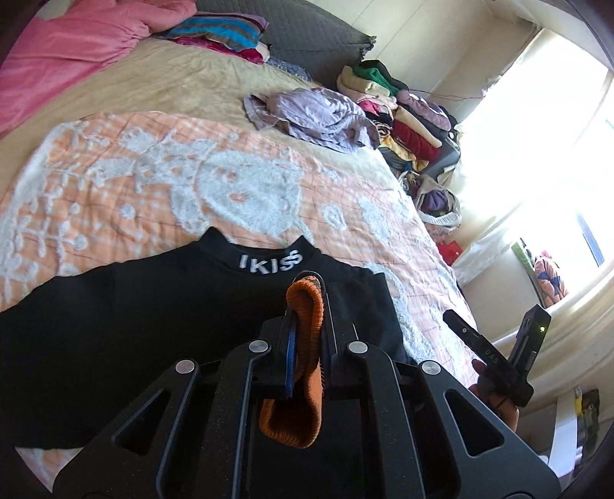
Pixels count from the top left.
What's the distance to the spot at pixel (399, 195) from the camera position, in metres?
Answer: About 0.746m
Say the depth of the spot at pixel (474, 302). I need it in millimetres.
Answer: About 1385mm
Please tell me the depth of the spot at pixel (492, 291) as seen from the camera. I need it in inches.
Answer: About 50.7in
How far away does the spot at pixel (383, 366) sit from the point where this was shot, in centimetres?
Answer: About 6.4cm
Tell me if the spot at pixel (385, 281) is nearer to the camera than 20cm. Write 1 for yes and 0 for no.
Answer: 0
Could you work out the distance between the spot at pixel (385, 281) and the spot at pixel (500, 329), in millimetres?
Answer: About 1525mm
